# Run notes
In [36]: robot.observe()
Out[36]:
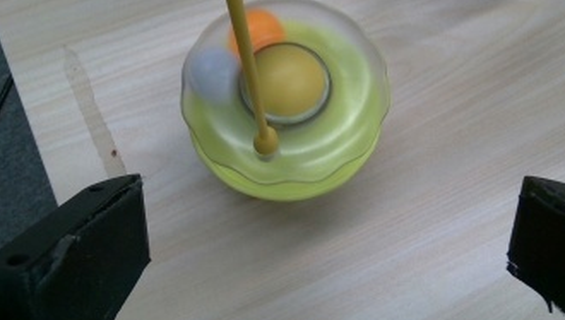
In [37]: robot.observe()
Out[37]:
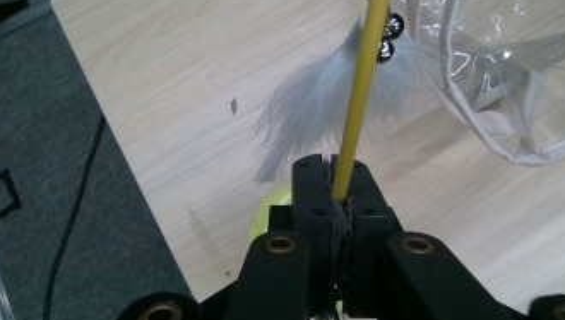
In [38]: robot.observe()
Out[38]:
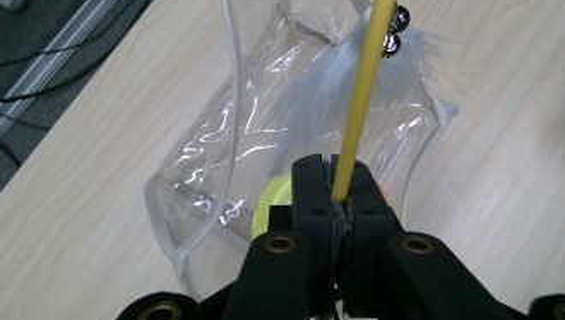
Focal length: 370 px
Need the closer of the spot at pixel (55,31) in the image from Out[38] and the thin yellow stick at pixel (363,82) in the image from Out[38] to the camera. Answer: the thin yellow stick at pixel (363,82) in the image from Out[38]
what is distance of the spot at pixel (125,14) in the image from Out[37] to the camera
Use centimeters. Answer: around 38.2 cm
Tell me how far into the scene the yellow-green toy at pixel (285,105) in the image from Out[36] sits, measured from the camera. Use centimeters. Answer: around 14.6 cm
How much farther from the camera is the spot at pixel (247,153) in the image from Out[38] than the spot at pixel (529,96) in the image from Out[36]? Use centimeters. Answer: 19.0 cm
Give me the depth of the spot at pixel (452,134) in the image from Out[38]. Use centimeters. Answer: around 39.2 cm
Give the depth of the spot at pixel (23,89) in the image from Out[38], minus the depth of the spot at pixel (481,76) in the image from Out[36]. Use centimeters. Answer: 91.1 cm
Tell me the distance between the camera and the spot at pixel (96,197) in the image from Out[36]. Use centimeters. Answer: around 7.8 cm
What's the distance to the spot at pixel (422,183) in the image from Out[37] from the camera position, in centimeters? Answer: around 32.6 cm
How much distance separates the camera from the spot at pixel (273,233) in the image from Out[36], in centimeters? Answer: around 19.3 cm
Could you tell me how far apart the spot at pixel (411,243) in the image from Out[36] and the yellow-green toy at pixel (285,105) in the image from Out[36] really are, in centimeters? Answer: around 10.7 cm
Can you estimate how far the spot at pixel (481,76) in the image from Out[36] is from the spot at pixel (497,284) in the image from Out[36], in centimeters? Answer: around 12.0 cm
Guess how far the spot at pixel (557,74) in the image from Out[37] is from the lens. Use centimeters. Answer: around 34.0 cm
